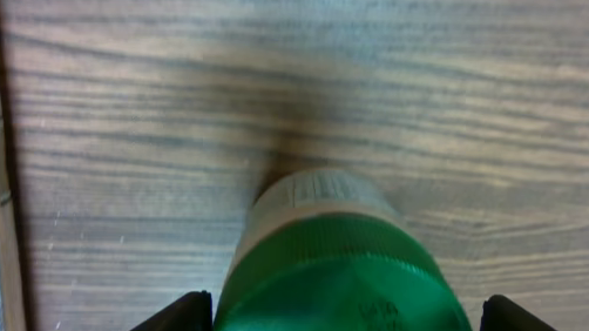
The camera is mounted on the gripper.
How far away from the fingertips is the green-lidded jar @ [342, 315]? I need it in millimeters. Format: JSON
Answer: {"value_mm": 22}
